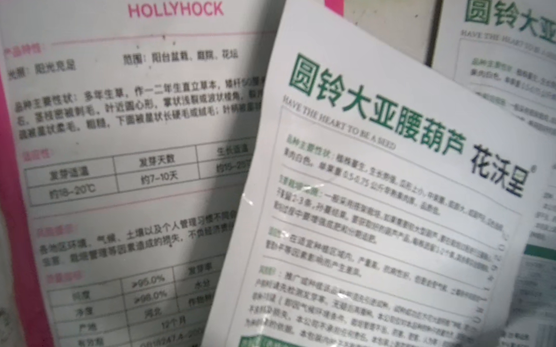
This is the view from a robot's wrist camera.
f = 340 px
Find the distance between the white packet at [382, 223] and the camera.
(a) 11.5 cm (b) 6.5 cm
Answer:
a
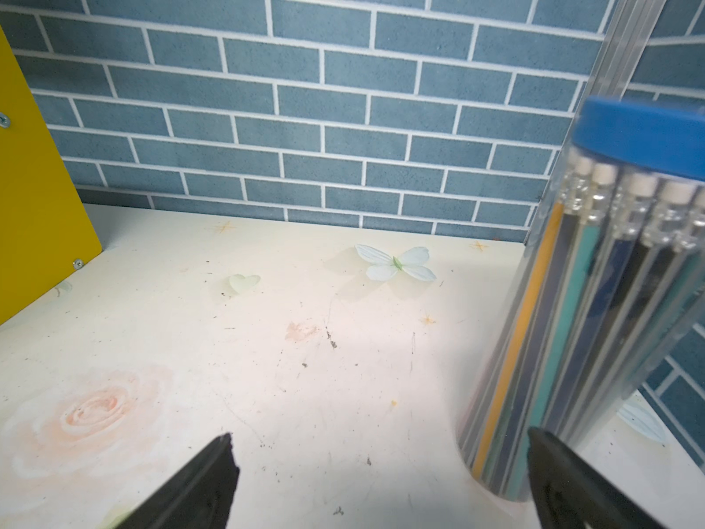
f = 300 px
Find the distance between point [286, 236] and the camera.
(a) 9.8 cm (b) 92.7 cm (c) 43.9 cm (d) 20.8 cm
Answer:
c
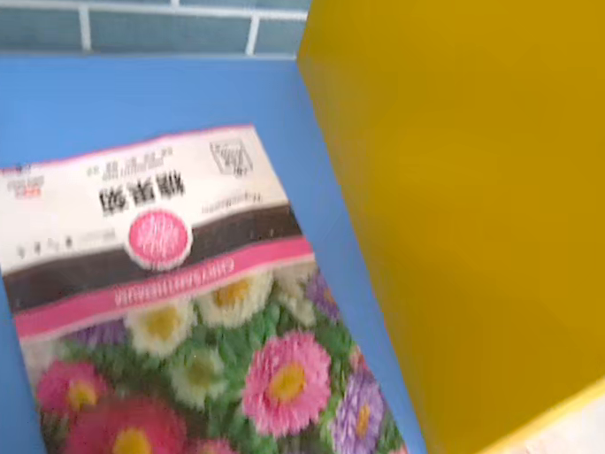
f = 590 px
Find the distance between the aster seed bag at [218, 385] and the camera.
(a) 20.6 cm (b) 4.6 cm (c) 7.6 cm (d) 12.5 cm
Answer:
a
